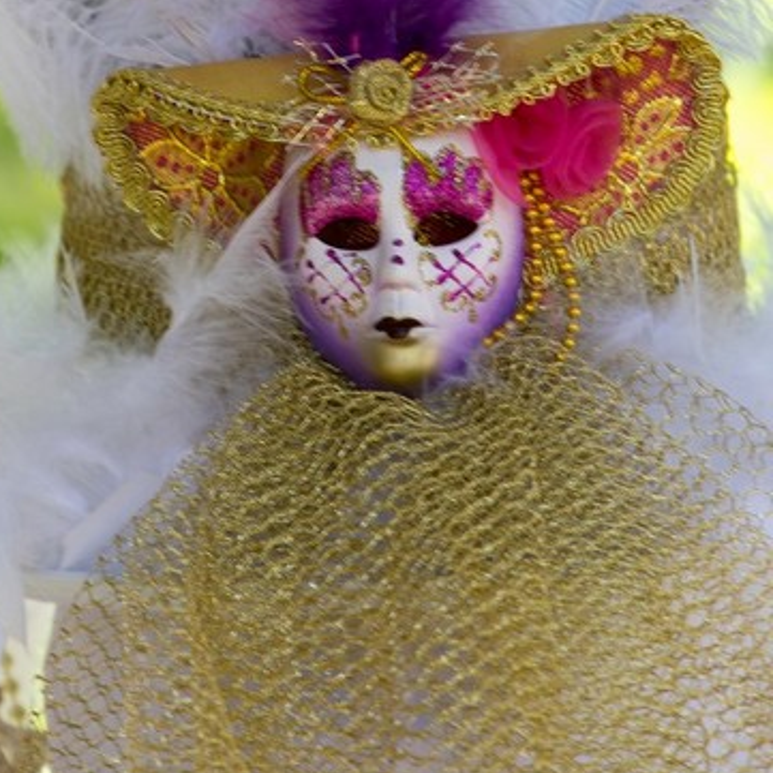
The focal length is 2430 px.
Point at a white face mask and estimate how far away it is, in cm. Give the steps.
Position in the image: (401, 258)
Opposite edges: (399, 388), (401, 153)
Apparent span = sqrt((401 - 399)**2 + (388 - 153)**2) = 235 px
Actual span ~ 16.3 cm
Distance = focal length * actual span / apparent span = 2430 * 16.3 / 235 = 168.5 cm
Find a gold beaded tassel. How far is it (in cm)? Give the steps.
Position in the image: (538, 266)
Opposite edges: (536, 172), (557, 360)
Apparent span = sqrt((557 - 536)**2 + (360 - 172)**2) = 189 px
Actual span ~ 13.5 cm
Distance = focal length * actual span / apparent span = 2430 * 13.5 / 189 = 173.6 cm
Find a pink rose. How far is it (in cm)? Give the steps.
Position in the image: (553, 144)
Opposite edges: (482, 155), (619, 133)
Apparent span = sqrt((619 - 482)**2 + (155 - 133)**2) = 139 px
Actual span ~ 9.9 cm
Distance = focal length * actual span / apparent span = 2430 * 9.9 / 139 = 173.1 cm
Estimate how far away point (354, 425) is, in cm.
164.9
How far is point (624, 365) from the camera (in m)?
1.73
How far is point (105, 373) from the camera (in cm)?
180.4
